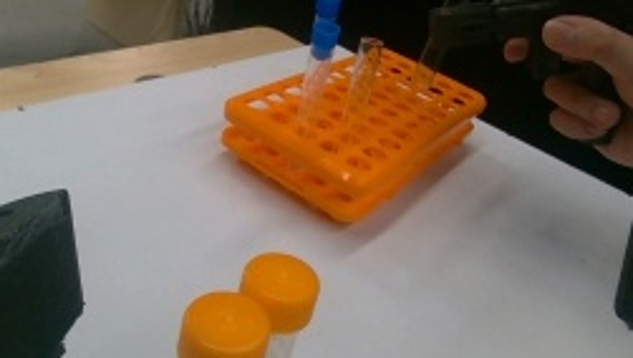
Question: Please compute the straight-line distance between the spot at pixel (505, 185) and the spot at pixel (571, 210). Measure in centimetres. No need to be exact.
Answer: 6 cm.

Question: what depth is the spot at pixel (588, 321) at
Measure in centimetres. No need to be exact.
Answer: 36 cm.

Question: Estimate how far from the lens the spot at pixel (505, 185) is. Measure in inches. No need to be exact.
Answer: 19 in.

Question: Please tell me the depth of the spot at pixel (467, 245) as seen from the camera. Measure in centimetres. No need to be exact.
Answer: 40 cm.

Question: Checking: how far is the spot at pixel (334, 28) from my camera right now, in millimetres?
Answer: 334 mm.

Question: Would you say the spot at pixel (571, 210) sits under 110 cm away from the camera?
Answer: Yes.

